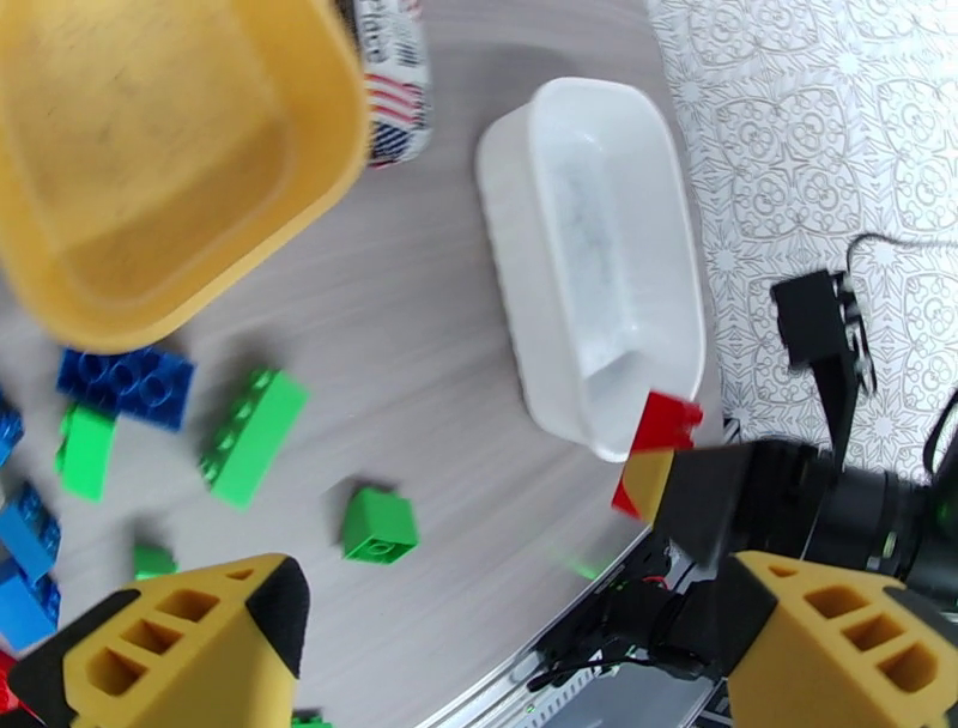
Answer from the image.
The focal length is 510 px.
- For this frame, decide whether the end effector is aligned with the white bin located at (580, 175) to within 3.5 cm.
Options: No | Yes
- No
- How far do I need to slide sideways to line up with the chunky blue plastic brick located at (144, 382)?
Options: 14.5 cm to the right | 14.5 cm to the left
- 14.5 cm to the left
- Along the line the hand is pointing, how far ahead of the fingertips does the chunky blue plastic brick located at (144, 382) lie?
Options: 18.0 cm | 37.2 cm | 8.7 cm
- 8.7 cm
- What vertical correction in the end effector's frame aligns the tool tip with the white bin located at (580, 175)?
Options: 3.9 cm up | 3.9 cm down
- 3.9 cm up
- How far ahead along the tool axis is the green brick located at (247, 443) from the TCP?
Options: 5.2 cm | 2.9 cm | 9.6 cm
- 9.6 cm
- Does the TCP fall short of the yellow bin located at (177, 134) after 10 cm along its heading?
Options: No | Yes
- Yes
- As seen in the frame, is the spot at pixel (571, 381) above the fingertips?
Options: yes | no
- yes
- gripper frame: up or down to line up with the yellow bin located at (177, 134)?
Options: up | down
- up
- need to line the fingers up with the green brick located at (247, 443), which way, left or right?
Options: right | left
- left
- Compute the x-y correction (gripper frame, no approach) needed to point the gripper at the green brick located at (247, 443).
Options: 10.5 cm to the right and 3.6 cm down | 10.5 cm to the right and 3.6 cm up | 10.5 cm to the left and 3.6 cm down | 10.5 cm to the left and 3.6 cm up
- 10.5 cm to the left and 3.6 cm down
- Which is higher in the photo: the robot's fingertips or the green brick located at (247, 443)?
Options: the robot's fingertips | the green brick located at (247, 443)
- the green brick located at (247, 443)
